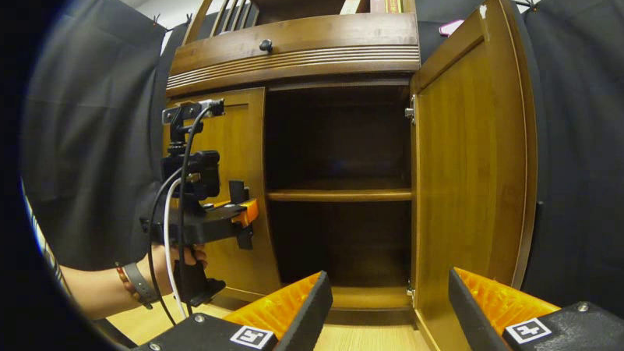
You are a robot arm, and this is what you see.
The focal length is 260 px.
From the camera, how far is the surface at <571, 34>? Close to 38.5 cm.
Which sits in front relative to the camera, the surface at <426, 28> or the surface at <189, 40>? Going with the surface at <189, 40>.
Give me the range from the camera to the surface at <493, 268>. Close to 13.6 cm.
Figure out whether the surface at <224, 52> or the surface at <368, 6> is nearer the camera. The surface at <224, 52> is closer to the camera.
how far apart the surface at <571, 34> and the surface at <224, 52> About 117.3 cm, straight-line.
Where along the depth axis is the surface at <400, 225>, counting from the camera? 71.6 cm.
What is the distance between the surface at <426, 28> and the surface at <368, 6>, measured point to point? Estimated: 32.4 cm.
